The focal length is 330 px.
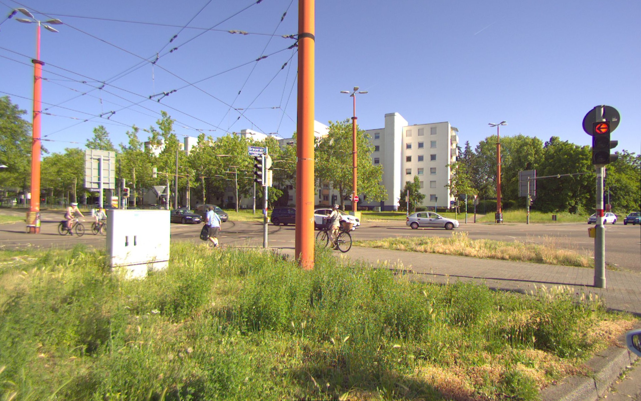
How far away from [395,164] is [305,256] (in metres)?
65.7

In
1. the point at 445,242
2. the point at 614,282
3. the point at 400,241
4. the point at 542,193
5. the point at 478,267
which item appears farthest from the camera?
the point at 542,193

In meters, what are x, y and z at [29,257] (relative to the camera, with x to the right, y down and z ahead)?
(-8.04, 1.43, 9.00)

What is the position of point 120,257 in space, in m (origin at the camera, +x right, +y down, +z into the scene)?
(-4.05, 1.05, 6.57)

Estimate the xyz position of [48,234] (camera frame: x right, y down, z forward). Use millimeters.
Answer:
(-14805, 1617, 17734)

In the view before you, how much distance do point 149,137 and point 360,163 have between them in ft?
104

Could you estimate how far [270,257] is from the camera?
27.8 feet

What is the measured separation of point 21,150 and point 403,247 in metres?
74.0

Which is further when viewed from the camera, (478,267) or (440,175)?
(440,175)

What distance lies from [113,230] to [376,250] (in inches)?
313

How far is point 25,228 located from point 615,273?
29273 mm

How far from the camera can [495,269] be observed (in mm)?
8124

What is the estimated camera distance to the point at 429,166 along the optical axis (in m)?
71.0

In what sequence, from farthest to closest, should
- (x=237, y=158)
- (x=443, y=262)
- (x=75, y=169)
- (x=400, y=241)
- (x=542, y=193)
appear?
(x=75, y=169), (x=542, y=193), (x=237, y=158), (x=400, y=241), (x=443, y=262)

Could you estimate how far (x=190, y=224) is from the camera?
27.7 meters

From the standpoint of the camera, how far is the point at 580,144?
56888 millimetres

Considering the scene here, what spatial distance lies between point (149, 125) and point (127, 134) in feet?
26.3

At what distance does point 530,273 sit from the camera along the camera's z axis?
750 centimetres

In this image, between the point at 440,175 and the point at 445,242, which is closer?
the point at 445,242

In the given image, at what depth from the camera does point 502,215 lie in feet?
171

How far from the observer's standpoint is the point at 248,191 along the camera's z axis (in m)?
75.4

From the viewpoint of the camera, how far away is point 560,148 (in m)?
58.1

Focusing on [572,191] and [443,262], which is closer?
[443,262]
